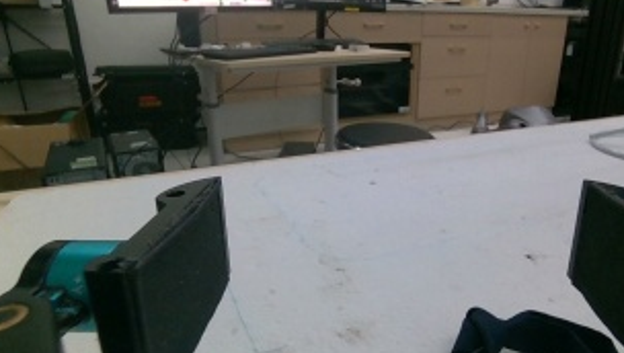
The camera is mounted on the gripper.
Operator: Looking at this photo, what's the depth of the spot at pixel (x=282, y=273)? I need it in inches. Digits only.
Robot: 10.0
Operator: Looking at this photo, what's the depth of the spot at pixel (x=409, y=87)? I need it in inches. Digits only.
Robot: 118.7
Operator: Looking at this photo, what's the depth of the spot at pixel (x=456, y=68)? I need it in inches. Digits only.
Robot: 120.8
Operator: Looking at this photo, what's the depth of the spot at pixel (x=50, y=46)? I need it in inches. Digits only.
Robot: 112.4
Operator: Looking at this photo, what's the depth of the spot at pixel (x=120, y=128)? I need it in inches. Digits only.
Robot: 104.1
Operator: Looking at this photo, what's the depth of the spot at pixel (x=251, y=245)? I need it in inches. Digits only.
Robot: 11.3
